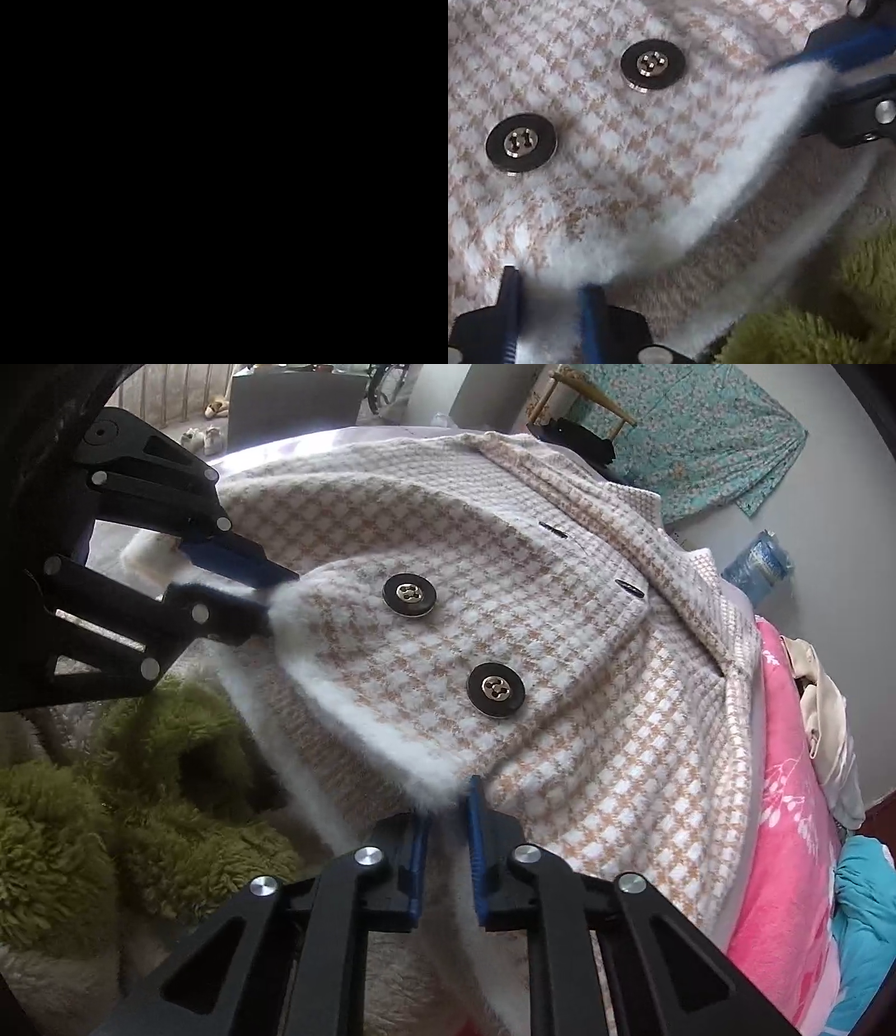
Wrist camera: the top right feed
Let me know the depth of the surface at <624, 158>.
14.3 cm
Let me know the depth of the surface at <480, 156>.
14.4 cm
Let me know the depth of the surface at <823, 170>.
14.7 cm
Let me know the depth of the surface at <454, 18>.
17.9 cm
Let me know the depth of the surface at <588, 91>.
16.0 cm
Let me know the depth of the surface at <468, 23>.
18.1 cm
